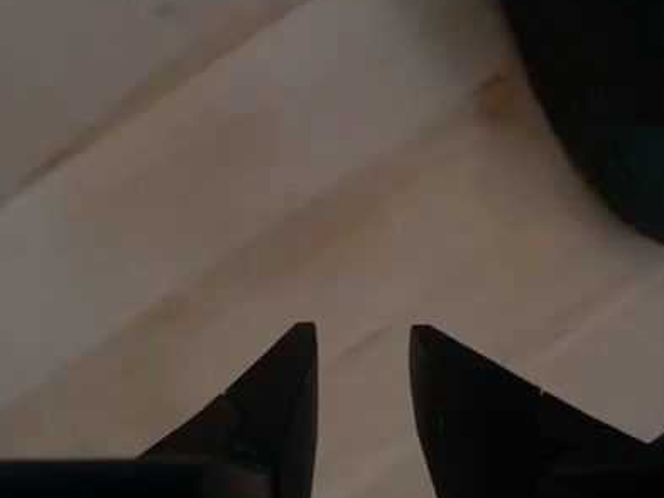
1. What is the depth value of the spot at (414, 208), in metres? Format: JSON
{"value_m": 0.17}
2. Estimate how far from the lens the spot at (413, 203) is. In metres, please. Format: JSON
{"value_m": 0.17}
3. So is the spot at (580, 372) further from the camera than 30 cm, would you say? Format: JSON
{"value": false}
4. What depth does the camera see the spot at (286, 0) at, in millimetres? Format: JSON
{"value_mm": 151}
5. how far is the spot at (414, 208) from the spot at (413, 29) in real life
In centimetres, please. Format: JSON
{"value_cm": 5}
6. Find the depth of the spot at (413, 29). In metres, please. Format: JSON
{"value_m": 0.16}
